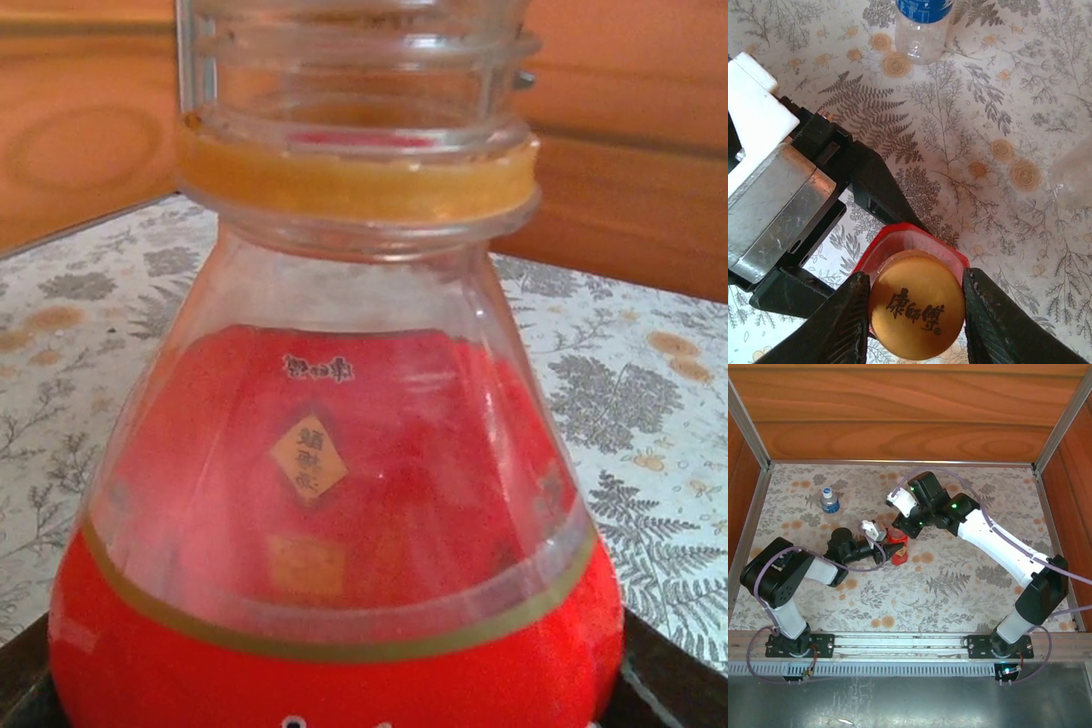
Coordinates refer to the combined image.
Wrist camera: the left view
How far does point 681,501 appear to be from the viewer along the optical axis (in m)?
0.33

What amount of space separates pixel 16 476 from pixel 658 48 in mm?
624

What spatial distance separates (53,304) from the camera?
445 mm

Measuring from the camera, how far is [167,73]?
70.5cm

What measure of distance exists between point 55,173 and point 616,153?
0.57 meters

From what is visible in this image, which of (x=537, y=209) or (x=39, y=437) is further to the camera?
(x=537, y=209)

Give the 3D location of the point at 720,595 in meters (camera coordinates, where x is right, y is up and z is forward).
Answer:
(0.162, -0.105, 0.278)

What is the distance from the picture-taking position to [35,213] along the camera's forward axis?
58.4 cm

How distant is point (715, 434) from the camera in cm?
39.0

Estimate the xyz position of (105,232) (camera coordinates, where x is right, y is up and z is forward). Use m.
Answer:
(-0.264, 0.134, 0.585)

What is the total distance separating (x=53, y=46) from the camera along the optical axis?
552mm

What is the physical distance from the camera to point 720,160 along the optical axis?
1.893 ft

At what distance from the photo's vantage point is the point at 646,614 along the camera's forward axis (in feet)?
0.87

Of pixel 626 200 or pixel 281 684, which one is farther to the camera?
pixel 626 200

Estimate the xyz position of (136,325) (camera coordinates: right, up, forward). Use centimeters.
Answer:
(-16.9, 2.9, 43.1)

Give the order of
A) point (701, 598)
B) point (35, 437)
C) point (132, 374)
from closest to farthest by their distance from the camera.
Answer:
1. point (701, 598)
2. point (35, 437)
3. point (132, 374)

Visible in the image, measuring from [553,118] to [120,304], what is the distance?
1.509ft

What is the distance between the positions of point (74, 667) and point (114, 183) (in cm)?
70.6

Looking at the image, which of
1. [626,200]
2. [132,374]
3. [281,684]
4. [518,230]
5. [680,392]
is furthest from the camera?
[518,230]

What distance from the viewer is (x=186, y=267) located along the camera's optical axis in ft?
1.74

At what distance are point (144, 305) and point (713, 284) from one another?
0.56 meters

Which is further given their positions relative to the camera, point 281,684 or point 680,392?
point 680,392

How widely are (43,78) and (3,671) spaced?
640mm
